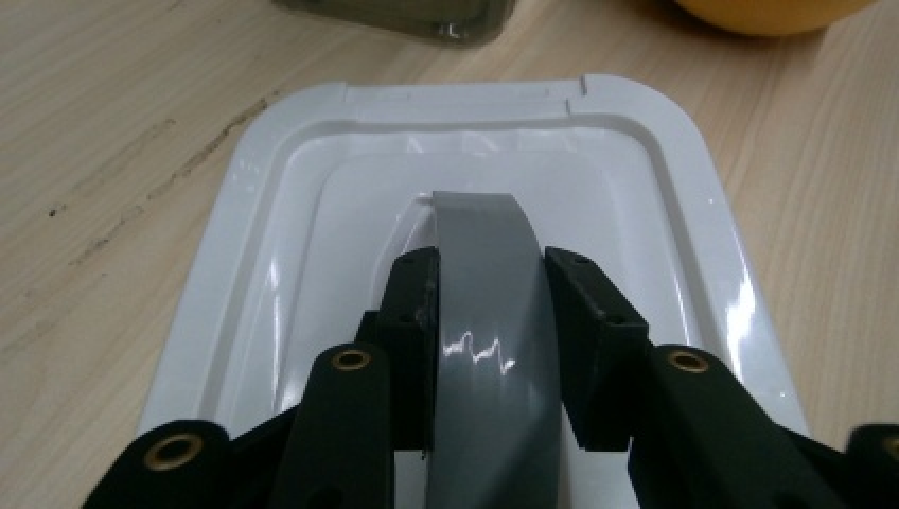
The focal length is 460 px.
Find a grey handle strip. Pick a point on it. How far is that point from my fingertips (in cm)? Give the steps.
Where the fingertips would meet: at (488, 285), depth ≈ 11.4 cm
Grey handle strip: at (492, 319), depth ≈ 9.1 cm
Ahead = object depth - fingertip depth = 9.1 - 11.4 = -2.3 cm
Right of the fingertips ≈ -0.1 cm
Down from the fingertips ≈ 0.5 cm
Straight-line distance = √(ahead² + right² + down²) = √((-2.3)² + (-0.1)² + 0.5²) = 2.4 cm
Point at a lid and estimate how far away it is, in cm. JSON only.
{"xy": [656, 200], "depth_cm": 17.7}
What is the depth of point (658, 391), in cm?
6.7
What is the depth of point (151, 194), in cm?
17.1
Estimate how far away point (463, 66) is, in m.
0.209
